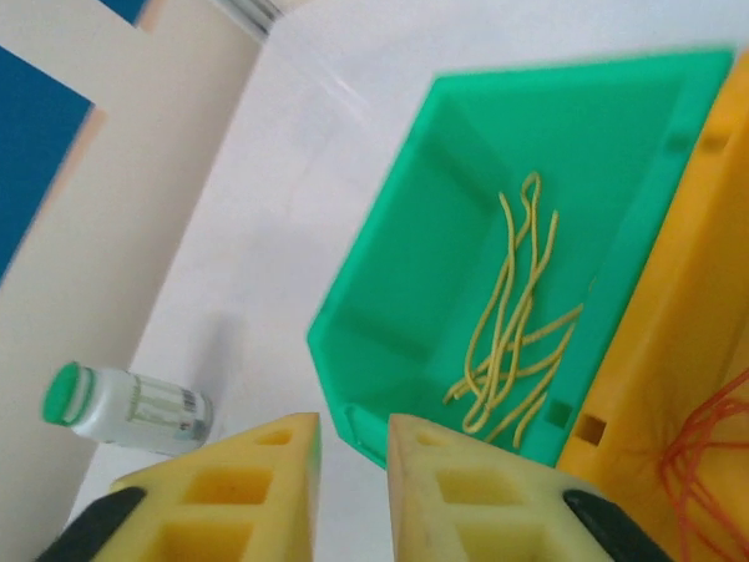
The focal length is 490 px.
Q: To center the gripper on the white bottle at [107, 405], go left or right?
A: left
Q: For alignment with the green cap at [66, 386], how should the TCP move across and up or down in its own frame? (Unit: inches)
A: 7.2 inches to the left / 5.5 inches down
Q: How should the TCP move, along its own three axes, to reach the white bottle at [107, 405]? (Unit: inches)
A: 6.3 inches to the left / 6.0 inches down / 6.7 inches forward
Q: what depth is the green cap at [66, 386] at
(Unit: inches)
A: 12.3 inches
